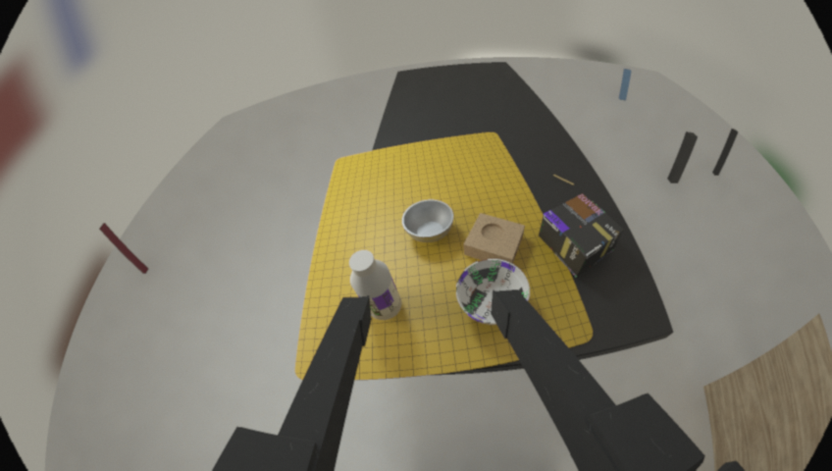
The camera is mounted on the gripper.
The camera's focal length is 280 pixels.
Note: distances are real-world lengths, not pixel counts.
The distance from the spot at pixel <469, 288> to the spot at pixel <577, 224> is 19.3cm.
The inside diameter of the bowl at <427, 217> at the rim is 8.0cm.
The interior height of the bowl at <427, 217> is 3.4cm.
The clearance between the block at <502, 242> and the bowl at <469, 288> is 1.8cm.
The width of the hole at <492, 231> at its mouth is 3.6cm.
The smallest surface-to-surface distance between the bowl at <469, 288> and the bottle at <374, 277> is 8.1cm.
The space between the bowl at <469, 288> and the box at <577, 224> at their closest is 8.8cm.
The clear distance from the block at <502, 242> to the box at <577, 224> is 2.6cm.
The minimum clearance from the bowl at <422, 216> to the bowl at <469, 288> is 7.7cm.
